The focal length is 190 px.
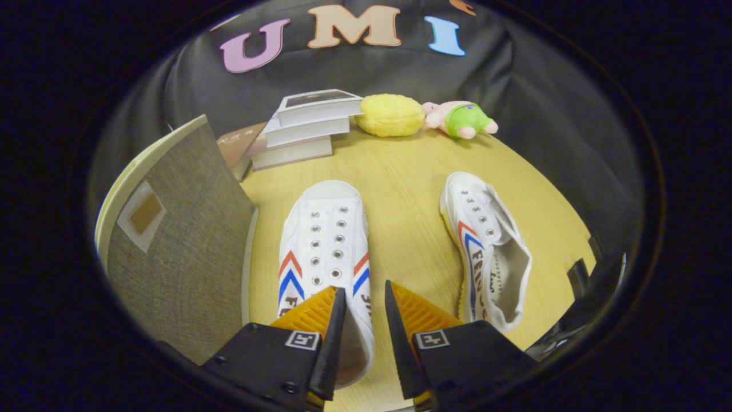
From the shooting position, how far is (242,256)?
0.601 ft

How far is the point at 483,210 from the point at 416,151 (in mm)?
255

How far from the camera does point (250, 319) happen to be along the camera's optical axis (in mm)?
143

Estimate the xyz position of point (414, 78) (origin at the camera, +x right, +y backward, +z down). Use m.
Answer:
(0.201, -0.614, -0.703)

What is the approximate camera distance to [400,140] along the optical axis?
0.417 m

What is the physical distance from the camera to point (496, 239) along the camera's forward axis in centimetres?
15.4

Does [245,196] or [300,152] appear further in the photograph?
[300,152]

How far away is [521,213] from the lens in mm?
259

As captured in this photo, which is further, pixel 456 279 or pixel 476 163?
pixel 476 163

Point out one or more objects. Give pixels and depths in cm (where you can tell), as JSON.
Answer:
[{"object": "yellow plush", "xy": [390, 114], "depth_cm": 36.8}, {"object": "grey fabric-covered storage box", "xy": [177, 252]}, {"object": "wooden table", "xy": [405, 199], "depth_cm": 28.1}]

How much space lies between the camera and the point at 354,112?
33.7 cm

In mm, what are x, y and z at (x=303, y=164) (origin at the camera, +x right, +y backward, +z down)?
(-133, -344, -111)

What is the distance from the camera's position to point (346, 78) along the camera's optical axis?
59.0 cm

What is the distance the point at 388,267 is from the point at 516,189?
33.7 centimetres

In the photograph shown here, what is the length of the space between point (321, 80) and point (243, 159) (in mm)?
583

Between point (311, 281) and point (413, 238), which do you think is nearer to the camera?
point (311, 281)

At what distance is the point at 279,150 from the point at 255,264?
0.816 ft

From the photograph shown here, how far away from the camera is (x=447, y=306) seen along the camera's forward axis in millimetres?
164
